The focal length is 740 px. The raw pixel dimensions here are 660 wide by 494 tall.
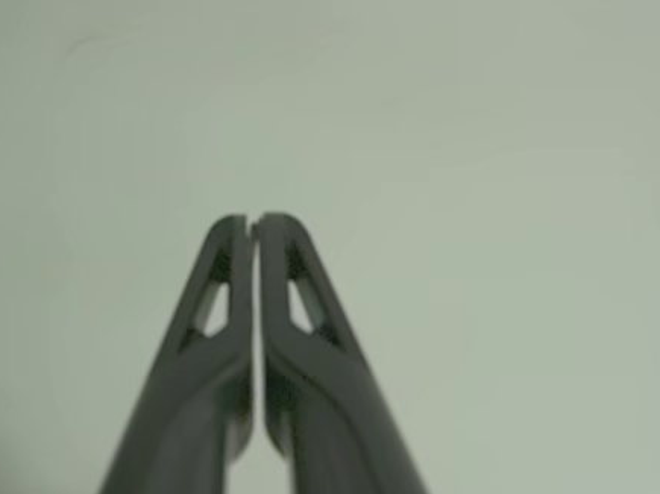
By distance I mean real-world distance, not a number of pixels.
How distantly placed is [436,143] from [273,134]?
134mm

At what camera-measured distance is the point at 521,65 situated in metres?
0.591

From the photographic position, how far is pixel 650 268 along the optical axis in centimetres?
71.3

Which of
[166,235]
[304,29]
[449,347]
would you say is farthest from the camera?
[449,347]

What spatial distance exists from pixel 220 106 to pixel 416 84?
15.6 centimetres

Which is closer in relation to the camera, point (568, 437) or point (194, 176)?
point (194, 176)

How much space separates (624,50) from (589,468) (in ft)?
1.562

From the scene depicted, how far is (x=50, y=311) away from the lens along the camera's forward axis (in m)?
0.683

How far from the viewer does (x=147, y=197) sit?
2.048 ft

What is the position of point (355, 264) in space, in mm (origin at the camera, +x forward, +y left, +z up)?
(681, -23, -15)

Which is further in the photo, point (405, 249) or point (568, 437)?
point (568, 437)

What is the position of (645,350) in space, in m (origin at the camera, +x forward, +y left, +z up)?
(0.768, -0.303, -0.099)

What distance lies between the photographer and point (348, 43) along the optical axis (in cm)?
56.6

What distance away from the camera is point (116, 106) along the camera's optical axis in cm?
57.5

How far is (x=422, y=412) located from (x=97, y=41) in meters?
0.490

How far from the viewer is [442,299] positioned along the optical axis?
2.343 ft

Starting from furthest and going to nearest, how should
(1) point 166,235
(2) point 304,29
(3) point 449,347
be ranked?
(3) point 449,347
(1) point 166,235
(2) point 304,29

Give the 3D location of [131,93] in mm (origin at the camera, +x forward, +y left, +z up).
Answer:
(570, 157, 123)

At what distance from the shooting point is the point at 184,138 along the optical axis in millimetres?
596

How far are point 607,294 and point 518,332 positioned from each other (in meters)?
0.088

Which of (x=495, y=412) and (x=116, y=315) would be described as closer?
(x=116, y=315)

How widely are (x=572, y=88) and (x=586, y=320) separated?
24.2 centimetres

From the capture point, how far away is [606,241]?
693 mm
